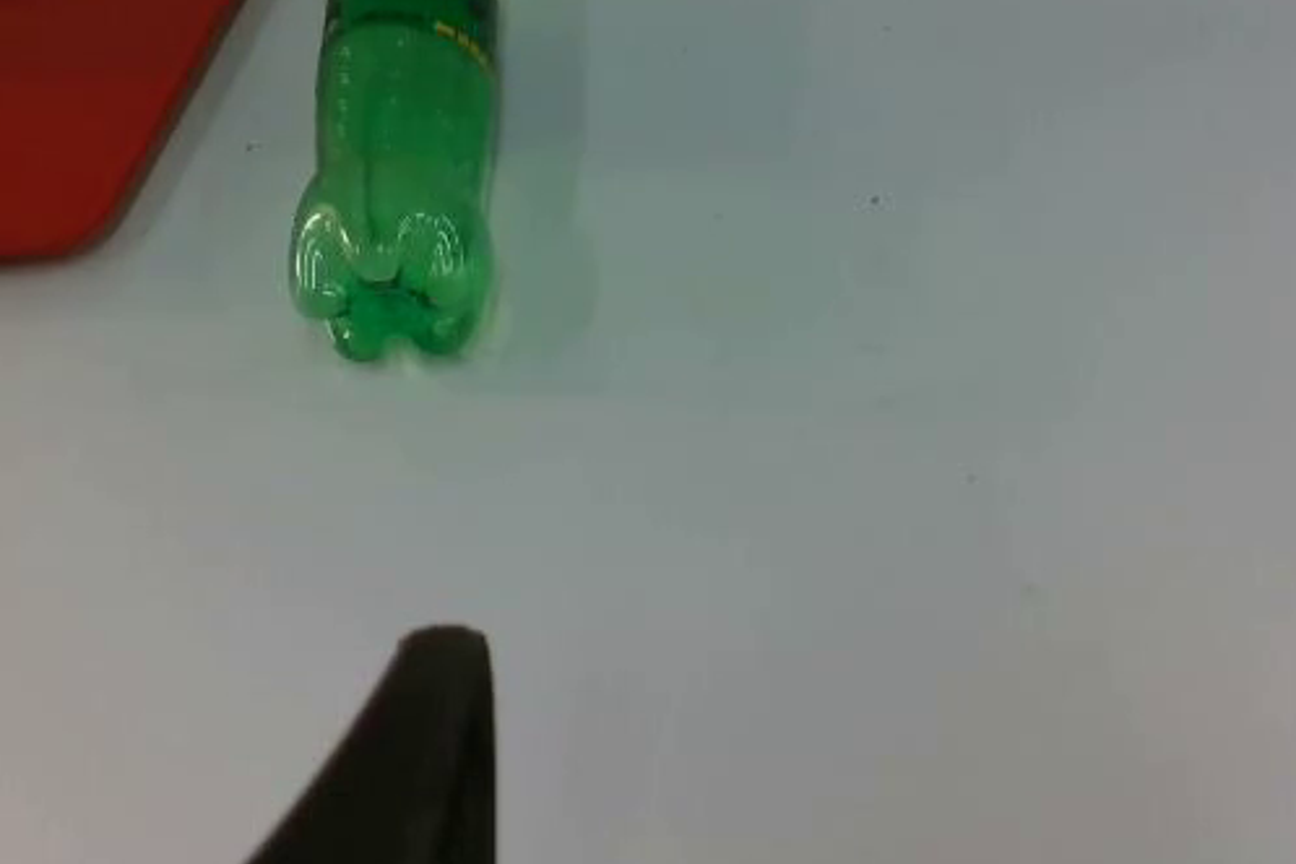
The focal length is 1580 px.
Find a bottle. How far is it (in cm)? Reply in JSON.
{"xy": [391, 248], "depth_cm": 46.0}
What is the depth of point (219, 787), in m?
0.410
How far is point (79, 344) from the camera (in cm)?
51.1
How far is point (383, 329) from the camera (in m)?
0.476
